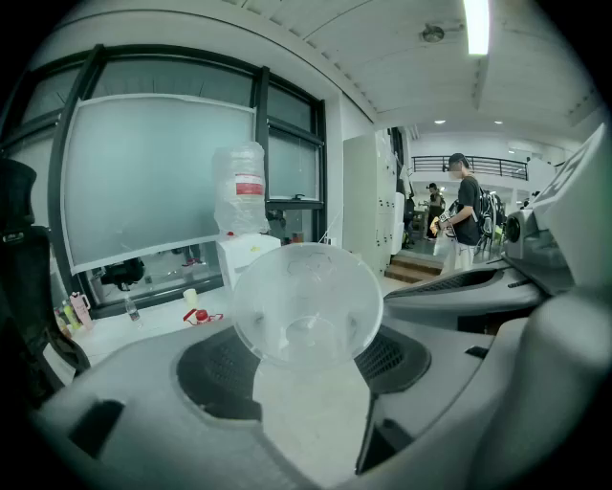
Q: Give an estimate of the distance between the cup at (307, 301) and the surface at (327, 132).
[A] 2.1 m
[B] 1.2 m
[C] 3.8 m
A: A
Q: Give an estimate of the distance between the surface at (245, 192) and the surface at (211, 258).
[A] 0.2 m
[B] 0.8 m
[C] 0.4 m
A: B
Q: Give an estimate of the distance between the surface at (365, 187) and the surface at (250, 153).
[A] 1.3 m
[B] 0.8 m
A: A
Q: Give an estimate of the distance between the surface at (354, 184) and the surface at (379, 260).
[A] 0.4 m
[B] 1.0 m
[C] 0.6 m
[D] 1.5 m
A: B
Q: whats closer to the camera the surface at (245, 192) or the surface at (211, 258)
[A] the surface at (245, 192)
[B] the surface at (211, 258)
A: A
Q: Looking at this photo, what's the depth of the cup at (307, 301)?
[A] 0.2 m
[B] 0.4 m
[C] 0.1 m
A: C
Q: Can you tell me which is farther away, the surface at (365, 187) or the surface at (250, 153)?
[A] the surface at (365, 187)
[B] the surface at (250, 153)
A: A
